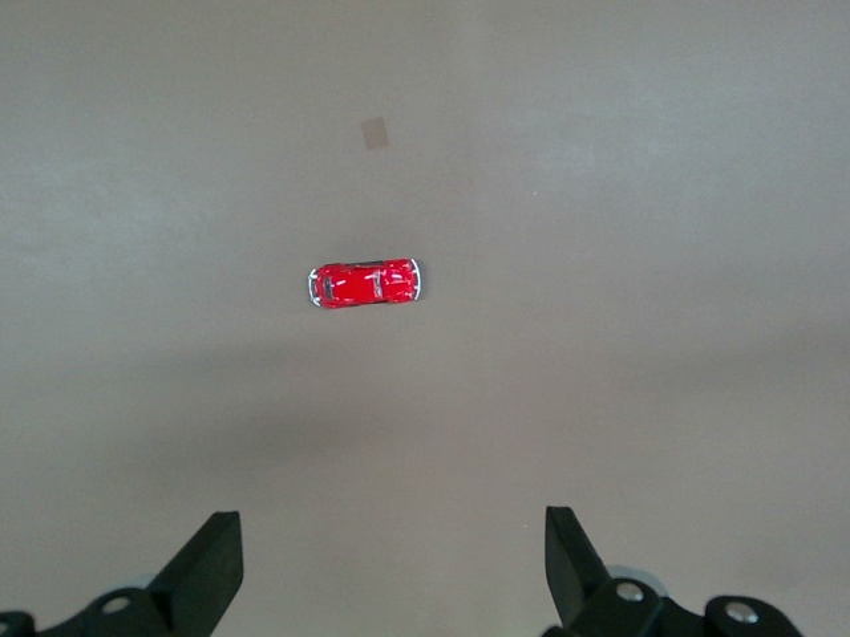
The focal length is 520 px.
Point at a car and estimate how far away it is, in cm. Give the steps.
Pixel: (338, 285)
Edge pixels: (308, 288), (420, 278)
Size in the image = √((420 - 308)² + (288 - 278)²) = 112 px
Actual size ≈ 11.8 cm
Depth = focal length × actual size / size in the image = 520 × 11.8 / 112 = 54.8 cm
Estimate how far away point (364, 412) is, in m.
0.582
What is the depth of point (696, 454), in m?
0.593
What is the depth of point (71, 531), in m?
0.608
